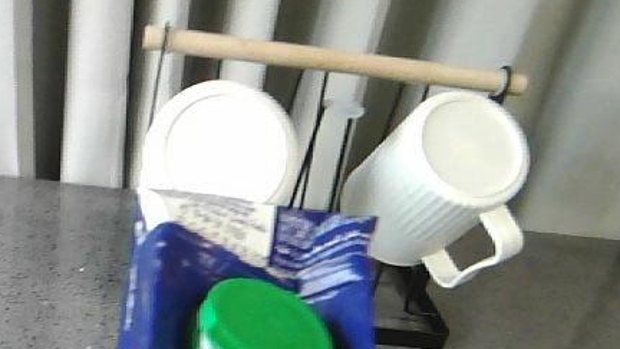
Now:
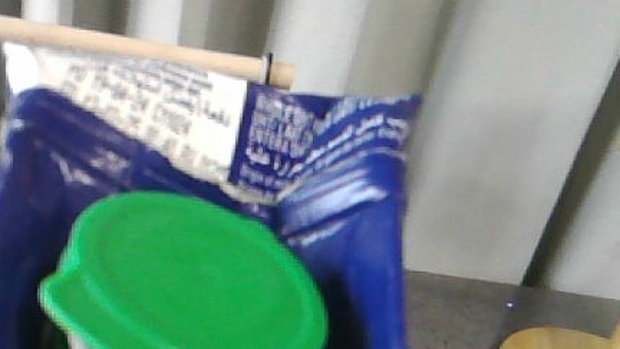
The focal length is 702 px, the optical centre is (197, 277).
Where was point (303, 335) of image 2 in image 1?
moved
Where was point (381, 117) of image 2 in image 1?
moved
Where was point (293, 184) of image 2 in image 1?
moved
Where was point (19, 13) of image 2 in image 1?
[228, 27]
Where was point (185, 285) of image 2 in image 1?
moved
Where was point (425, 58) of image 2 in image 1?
[561, 52]
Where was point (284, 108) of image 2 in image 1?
moved
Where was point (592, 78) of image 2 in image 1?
out of view
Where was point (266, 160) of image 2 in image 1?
moved
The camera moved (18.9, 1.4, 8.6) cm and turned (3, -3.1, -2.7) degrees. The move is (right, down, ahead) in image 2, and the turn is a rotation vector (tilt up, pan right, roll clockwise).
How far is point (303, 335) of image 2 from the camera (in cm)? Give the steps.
Match in image 1: it moved, so can't triangulate
Depth ≈ 7.6 cm
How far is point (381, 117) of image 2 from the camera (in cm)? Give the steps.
Match in image 1: it moved, so can't triangulate
Depth ≈ 8.7 cm
